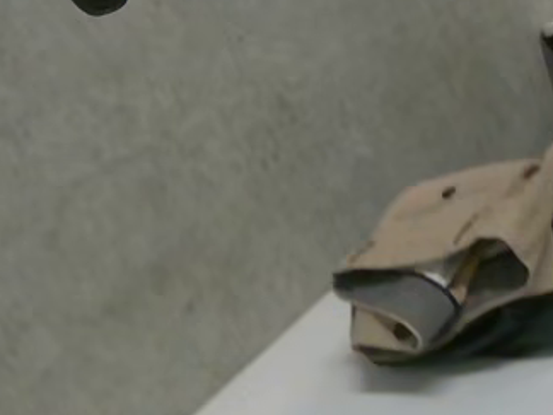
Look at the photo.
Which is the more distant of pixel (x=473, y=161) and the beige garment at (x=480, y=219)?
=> Probably pixel (x=473, y=161).
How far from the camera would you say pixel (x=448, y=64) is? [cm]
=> 130.2 centimeters, roughly.
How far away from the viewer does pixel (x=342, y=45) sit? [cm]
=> That's 110.8 centimeters.
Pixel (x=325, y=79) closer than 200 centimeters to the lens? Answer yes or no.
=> yes
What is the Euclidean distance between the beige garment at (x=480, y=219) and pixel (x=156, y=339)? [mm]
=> Best guess: 431 millimeters.
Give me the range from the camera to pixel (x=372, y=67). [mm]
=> 1148 millimeters from the camera.
